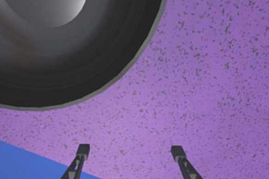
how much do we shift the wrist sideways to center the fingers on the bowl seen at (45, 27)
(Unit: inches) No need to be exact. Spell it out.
Three inches to the left
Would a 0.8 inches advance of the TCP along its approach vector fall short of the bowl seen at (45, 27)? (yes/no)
Yes
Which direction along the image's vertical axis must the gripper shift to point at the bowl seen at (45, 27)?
Up
